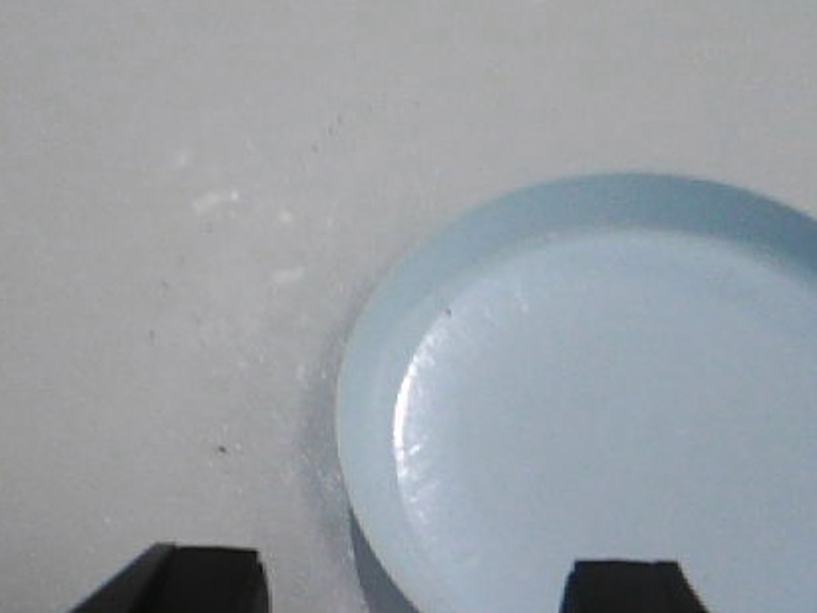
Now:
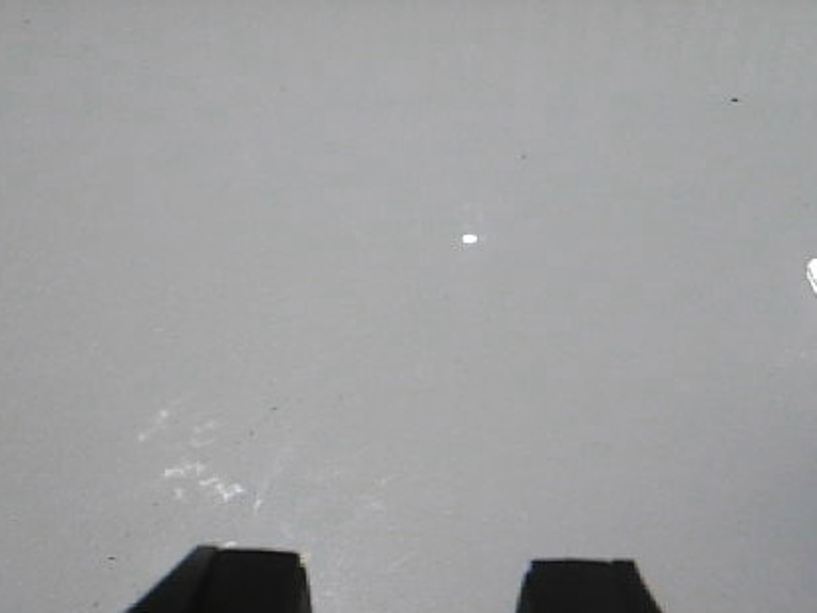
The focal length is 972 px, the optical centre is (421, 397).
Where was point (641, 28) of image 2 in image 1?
out of view
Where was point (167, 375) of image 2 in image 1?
[210, 74]
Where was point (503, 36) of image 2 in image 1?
out of view
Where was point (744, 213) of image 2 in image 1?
out of view
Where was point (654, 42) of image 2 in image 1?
out of view
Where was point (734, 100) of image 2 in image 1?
out of view
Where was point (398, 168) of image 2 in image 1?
out of view
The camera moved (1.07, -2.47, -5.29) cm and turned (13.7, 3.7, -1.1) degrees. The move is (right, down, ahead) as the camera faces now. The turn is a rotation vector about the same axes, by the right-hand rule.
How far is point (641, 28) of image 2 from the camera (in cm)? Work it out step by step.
Match in image 1: out of view, so can't triangulate
Estimated depth ≈ 72.2 cm
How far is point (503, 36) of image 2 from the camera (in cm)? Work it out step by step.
Match in image 1: out of view, so can't triangulate
Estimated depth ≈ 70.8 cm
